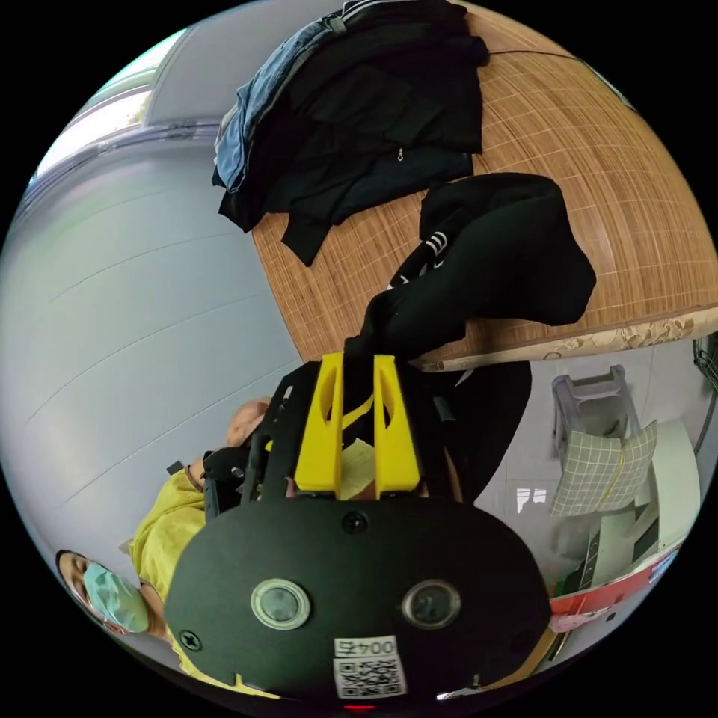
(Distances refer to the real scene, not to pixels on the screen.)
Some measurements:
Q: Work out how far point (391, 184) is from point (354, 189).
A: Roughly 125 mm
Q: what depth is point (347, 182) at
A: Roughly 462 mm
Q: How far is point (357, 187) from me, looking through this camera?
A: Roughly 466 mm
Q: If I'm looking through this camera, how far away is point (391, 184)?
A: Roughly 411 mm
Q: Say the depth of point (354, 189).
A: Roughly 476 mm
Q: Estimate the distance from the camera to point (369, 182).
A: Roughly 440 mm
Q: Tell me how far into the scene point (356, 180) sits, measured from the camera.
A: Roughly 452 mm
